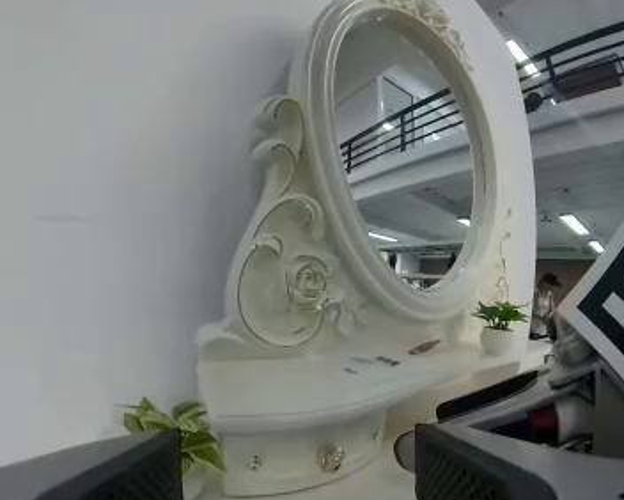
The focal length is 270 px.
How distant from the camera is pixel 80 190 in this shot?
0.28 metres

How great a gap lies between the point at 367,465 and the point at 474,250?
0.49 m

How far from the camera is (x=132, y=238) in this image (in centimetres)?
29.9

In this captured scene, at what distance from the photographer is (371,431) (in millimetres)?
221

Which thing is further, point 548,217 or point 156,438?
point 548,217

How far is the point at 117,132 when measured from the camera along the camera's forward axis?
0.977 ft

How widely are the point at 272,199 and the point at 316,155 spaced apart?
0.258 feet

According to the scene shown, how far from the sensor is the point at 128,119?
303 mm

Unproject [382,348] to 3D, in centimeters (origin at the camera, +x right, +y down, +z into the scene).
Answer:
(10.5, 14.4, 37.1)

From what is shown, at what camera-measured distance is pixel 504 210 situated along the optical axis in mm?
577

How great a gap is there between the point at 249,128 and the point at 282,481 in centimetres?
41.0

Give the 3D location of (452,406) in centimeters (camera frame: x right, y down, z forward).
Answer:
(10.5, 11.2, 16.1)

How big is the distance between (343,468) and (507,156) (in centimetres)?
82.8

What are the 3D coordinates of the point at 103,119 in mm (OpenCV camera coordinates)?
(-268, -182, 290)

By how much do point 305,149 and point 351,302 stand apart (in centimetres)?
20.5

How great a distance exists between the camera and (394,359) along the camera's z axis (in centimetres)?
32.7

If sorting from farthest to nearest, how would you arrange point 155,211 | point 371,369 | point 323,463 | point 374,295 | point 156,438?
point 374,295 > point 155,211 > point 371,369 > point 323,463 > point 156,438

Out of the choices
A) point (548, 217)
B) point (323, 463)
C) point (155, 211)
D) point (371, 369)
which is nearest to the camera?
point (323, 463)

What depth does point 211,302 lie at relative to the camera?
32.9cm

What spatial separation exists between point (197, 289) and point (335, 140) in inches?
10.26

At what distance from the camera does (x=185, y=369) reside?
30.6 cm

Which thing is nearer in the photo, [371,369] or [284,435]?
[284,435]

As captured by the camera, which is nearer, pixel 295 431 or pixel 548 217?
pixel 295 431
